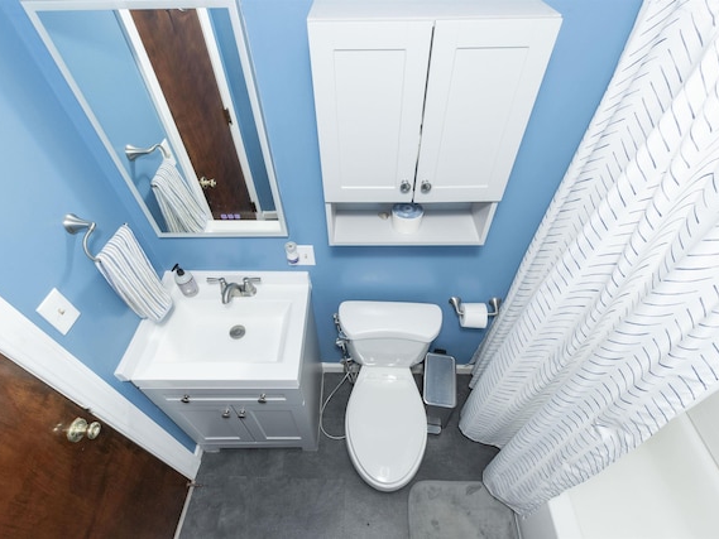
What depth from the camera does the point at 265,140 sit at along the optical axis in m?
1.15

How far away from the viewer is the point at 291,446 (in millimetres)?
1852

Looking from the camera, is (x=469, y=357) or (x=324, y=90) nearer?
(x=324, y=90)

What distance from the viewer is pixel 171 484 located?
1.63 m

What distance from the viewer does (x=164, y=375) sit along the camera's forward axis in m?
1.30

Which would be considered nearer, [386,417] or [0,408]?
[0,408]

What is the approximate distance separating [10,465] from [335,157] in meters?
1.16

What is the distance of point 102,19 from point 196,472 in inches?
75.5

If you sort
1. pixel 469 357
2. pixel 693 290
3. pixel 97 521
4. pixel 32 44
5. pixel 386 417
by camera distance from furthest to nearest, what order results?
1. pixel 469 357
2. pixel 386 417
3. pixel 97 521
4. pixel 32 44
5. pixel 693 290

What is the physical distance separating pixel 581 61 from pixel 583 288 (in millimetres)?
617

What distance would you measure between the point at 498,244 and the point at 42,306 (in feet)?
4.93

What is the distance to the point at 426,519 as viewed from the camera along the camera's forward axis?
1690 millimetres

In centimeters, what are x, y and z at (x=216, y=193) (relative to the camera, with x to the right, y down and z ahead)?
(-54, -29, 137)

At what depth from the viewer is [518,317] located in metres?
1.41

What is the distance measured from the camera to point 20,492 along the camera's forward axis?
94 cm

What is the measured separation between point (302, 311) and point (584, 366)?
101cm

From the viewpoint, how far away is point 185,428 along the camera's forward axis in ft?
5.40

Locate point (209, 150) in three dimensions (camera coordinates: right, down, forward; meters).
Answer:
(-0.53, -0.42, 1.28)

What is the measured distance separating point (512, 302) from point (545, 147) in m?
0.63

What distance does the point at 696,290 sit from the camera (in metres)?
0.75

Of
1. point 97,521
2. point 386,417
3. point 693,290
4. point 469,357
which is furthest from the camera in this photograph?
point 469,357

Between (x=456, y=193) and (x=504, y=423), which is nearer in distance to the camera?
(x=456, y=193)

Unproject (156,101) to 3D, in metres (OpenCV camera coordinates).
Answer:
(-0.66, -0.54, 1.16)
